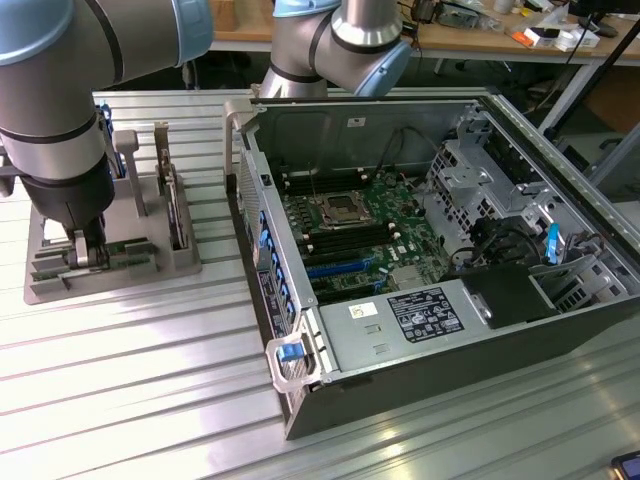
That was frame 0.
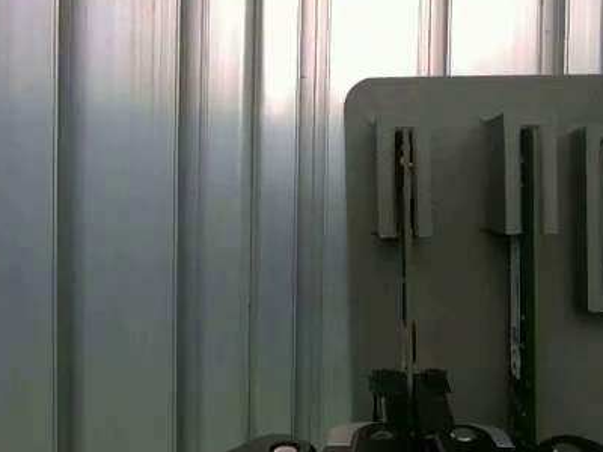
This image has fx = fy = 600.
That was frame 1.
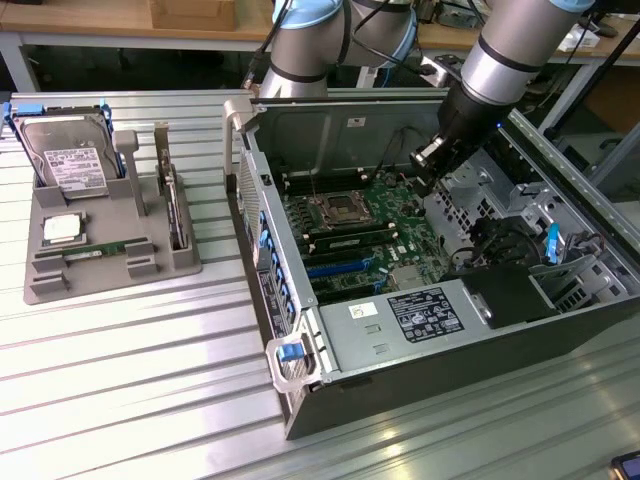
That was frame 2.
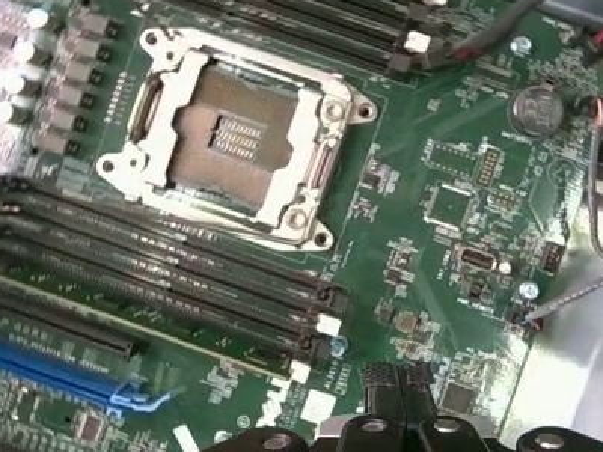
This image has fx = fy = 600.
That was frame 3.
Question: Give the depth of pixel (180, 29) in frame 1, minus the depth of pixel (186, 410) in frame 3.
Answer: -2.4 in

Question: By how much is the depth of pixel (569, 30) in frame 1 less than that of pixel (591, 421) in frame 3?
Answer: 2.2 in

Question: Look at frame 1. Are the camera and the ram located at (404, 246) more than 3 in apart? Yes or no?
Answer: Yes

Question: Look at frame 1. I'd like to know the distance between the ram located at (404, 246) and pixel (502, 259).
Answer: 1.6 in

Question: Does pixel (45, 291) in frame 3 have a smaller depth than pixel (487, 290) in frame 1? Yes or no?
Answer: No

